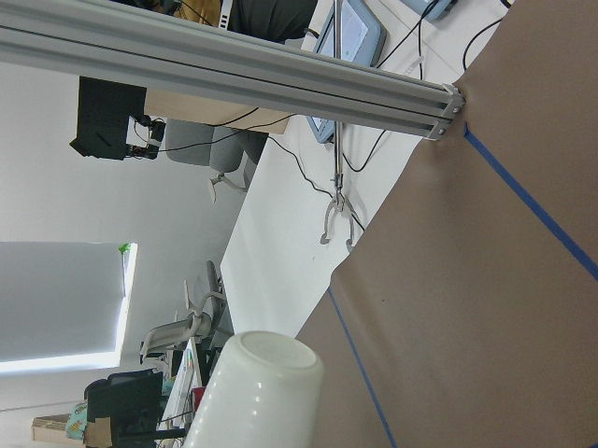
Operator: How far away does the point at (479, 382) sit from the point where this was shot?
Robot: The depth is 511 millimetres.
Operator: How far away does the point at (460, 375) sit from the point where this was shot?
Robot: The depth is 537 millimetres.
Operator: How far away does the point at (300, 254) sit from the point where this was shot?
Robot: The depth is 1155 millimetres.
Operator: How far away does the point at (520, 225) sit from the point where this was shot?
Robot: The depth is 472 millimetres.
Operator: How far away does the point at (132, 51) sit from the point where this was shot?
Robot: The depth is 377 millimetres.
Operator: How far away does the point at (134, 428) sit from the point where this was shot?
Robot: The depth is 2003 millimetres.
